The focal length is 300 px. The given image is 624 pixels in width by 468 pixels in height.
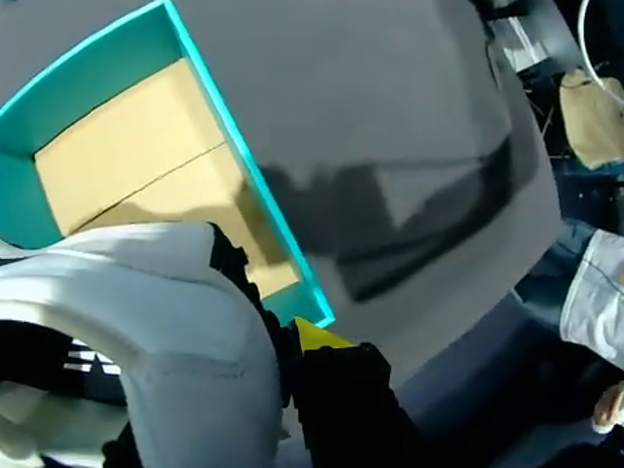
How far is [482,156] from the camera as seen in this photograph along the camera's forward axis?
46.0 cm

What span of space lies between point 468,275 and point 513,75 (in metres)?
0.442

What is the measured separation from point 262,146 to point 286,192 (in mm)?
69

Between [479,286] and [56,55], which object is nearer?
[56,55]

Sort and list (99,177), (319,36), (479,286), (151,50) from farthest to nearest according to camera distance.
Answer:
(479,286)
(319,36)
(99,177)
(151,50)

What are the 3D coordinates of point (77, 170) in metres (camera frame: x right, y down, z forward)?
(-0.326, -0.084, 0.309)

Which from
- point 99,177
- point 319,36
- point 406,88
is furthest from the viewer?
point 406,88

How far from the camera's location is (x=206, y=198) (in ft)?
1.187

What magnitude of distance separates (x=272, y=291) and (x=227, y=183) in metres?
0.159

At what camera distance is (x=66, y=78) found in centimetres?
20.6

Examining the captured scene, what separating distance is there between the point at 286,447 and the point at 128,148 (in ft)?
1.887

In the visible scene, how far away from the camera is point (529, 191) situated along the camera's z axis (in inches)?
19.83

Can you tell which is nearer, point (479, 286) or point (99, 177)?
point (99, 177)

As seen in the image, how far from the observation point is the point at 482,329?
139.1 centimetres

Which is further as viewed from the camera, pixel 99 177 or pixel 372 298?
pixel 372 298

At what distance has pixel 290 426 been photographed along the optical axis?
0.443 m

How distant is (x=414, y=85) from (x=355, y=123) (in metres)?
0.132

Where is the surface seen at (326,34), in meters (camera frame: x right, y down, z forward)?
(0.030, -0.300, 0.373)

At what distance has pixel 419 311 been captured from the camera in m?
0.465

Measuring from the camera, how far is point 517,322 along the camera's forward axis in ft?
4.796

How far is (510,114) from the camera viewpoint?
1.544 feet

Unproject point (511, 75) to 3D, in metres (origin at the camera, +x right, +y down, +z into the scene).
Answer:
(0.452, -0.328, 0.466)
